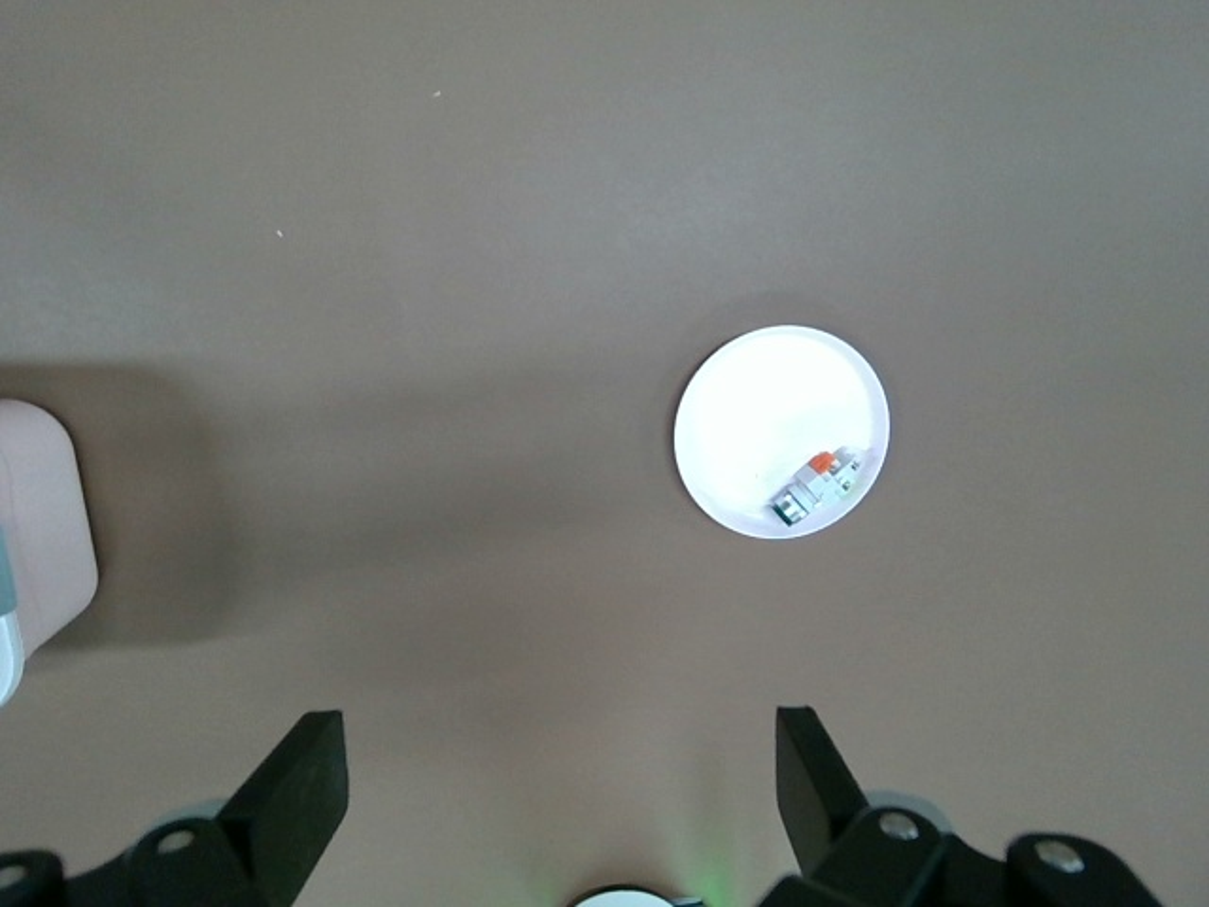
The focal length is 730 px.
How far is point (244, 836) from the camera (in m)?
0.113
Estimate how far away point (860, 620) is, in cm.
68.4
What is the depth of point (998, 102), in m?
0.583
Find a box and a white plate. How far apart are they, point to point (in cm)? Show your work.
Box: pixel (38, 530), depth ≈ 55.0 cm
White plate: pixel (781, 431), depth ≈ 63.3 cm
Offset in the image plane ≈ 58.7 cm
Depth offset = 63.3 - 55.0 = 8.3 cm
Distance = sqrt(offset in the image plane^2 + depth offset^2) = sqrt(58.7^2 + 8.3^2) = 59.3 cm
